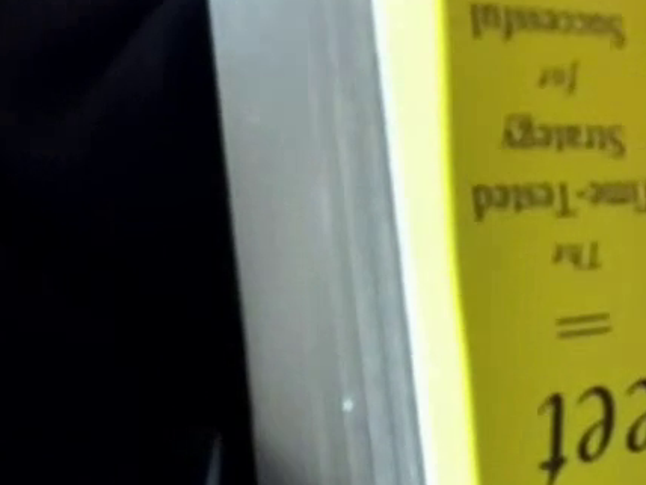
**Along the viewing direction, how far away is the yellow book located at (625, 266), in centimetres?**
15.5

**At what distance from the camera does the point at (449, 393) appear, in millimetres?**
136

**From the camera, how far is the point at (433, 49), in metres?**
0.142

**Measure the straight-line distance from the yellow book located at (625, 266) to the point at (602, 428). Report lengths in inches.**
0.9

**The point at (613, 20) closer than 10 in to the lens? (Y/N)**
Y

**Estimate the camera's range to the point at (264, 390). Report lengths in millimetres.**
152

